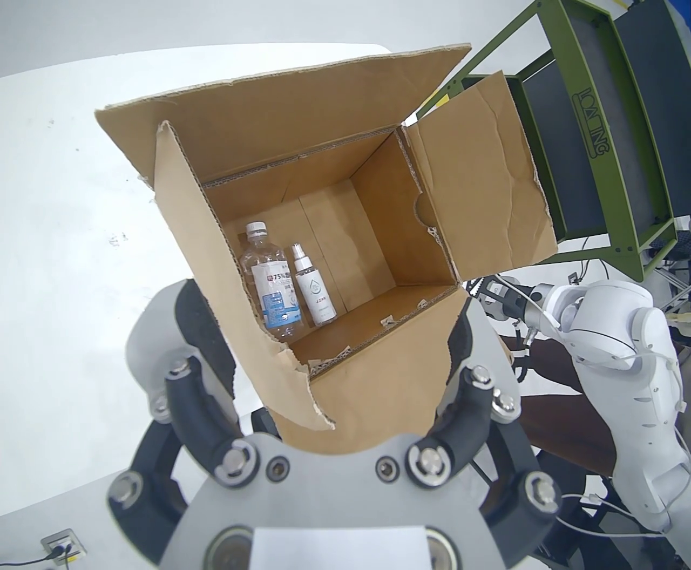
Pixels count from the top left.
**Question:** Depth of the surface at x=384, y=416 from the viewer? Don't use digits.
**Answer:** Two hundred eighty-one millimetres

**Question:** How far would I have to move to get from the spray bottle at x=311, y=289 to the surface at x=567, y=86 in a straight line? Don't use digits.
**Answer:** Seven hundred ninety-four millimetres

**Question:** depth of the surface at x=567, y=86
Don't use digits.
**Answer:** Five hundred sixty-seven millimetres

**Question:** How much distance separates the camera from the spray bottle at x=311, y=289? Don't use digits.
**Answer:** Four hundred twenty millimetres

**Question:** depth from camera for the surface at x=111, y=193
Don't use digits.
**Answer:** Three hundred fifty-three millimetres

